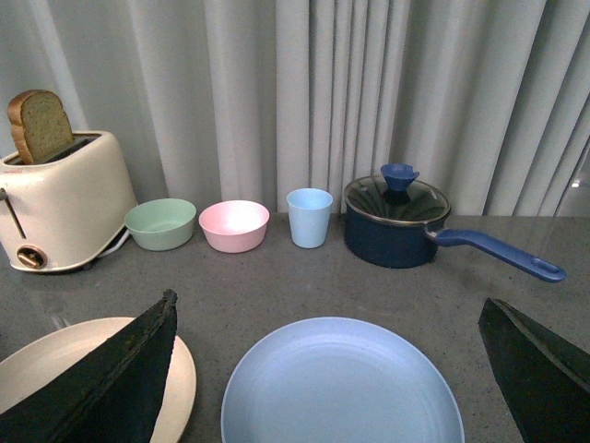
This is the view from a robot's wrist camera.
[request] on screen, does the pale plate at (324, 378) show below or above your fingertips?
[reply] The pale plate at (324, 378) appears below the fingertips in the picture.
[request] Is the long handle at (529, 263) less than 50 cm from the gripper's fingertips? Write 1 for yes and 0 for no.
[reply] 1
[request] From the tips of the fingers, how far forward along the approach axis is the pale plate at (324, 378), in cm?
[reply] 18.3 cm from the fingertips.
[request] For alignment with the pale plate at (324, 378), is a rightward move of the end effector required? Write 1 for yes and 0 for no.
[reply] 1
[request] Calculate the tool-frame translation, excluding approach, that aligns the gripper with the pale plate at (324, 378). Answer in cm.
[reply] You'd move 2.3 cm right and 27.0 cm down.
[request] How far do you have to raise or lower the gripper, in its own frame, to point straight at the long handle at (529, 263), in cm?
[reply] It's 18.5 cm down in the gripper's frame.
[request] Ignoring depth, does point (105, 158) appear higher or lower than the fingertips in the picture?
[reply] In the picture, point (105, 158) appears higher than the fingertips.
